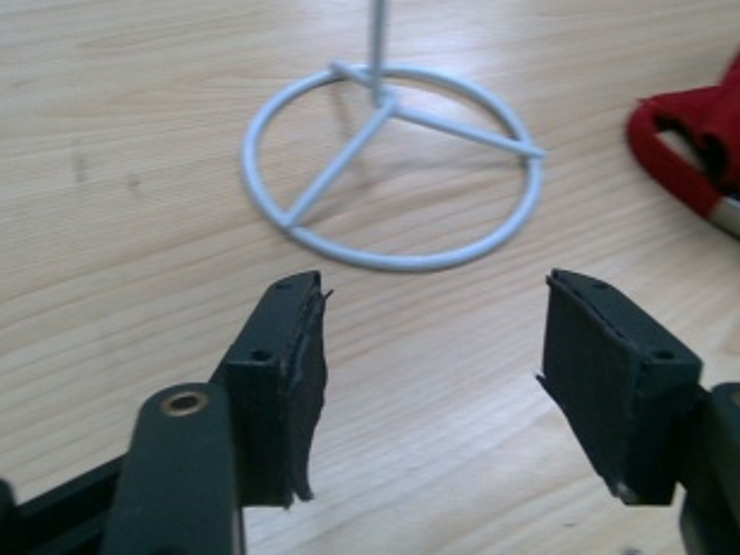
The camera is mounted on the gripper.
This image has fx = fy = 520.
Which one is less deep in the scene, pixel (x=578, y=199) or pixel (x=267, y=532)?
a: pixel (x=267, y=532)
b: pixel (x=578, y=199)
a
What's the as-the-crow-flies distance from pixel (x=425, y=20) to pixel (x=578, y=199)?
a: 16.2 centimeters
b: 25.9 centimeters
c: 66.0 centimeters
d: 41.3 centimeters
a
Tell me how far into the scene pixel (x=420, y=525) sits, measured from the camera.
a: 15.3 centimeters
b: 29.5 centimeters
a
